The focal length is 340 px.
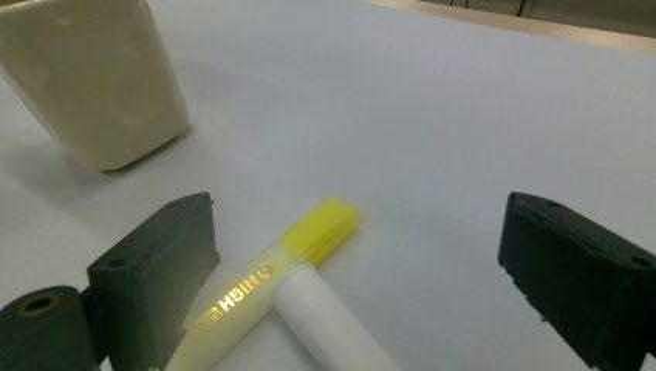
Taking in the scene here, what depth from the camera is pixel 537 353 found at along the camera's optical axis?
141 mm

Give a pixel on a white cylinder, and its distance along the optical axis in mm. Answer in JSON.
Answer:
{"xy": [330, 320], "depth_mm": 133}

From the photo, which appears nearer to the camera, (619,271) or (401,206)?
(619,271)

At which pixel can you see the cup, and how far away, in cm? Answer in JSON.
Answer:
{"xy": [92, 85], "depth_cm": 18.9}

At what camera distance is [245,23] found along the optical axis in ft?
1.344

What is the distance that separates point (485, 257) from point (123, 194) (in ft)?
0.726

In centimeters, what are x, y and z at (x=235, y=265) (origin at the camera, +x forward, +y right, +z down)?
(17.7, -4.8, 4.2)

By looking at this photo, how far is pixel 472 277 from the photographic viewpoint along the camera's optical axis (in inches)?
6.54

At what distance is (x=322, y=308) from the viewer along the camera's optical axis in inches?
5.36

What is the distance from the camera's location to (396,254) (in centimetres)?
17.8

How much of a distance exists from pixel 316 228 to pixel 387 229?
0.042 m

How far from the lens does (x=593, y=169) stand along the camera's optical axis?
0.214 meters

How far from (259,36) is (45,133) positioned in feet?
0.743

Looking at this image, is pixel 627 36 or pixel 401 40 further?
pixel 627 36

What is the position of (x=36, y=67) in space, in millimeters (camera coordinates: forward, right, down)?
(168, -147, -59)

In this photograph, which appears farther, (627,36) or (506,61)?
(627,36)

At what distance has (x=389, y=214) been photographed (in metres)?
0.197

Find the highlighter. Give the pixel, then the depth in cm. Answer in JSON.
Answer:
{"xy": [254, 285], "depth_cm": 15.4}

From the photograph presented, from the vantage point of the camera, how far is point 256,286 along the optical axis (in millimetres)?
153

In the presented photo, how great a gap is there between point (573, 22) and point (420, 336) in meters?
1.539
